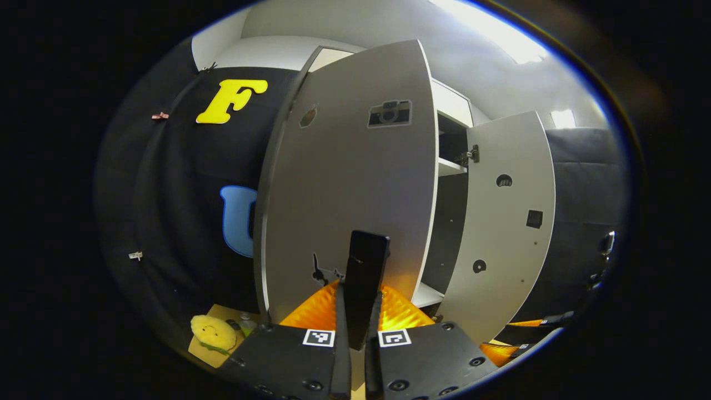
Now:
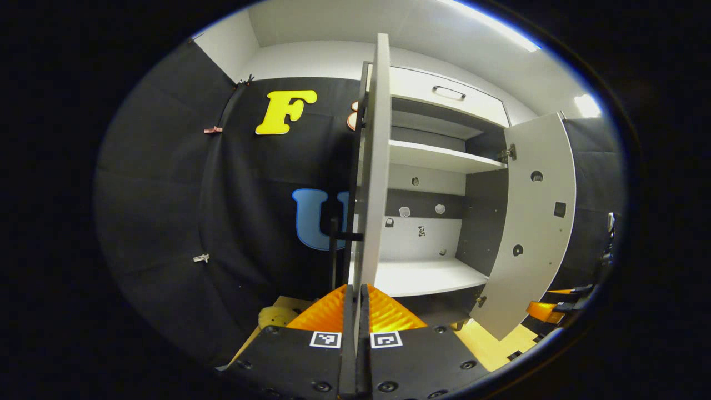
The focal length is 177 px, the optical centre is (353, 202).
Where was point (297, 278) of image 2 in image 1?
[226, 286]
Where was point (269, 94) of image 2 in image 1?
[221, 82]
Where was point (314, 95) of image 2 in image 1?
[265, 86]
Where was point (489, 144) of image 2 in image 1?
[447, 145]
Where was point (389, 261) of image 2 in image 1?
hidden
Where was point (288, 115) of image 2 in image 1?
[231, 104]
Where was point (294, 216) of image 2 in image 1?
[221, 216]
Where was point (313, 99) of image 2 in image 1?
[263, 89]
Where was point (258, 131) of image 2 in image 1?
[198, 119]
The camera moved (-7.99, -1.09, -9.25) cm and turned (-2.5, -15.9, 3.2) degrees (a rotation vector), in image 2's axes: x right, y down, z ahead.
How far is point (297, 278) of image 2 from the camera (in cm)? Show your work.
Same point in image 1: (226, 286)
Lens distortion: too large to triangulate
Estimated depth ≈ 79.4 cm
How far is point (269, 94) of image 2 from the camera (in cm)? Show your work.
Same point in image 1: (221, 82)
Lens distortion: too large to triangulate
Estimated depth ≈ 72.4 cm
